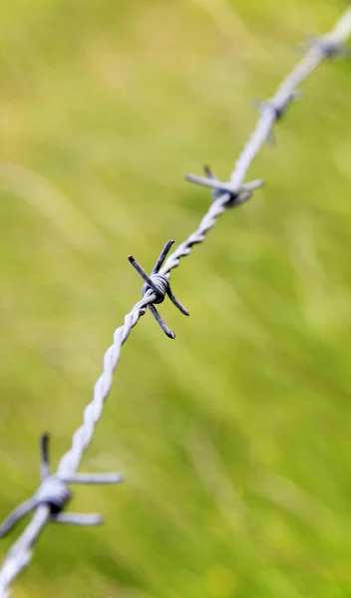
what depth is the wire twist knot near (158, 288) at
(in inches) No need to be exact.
about 16 in
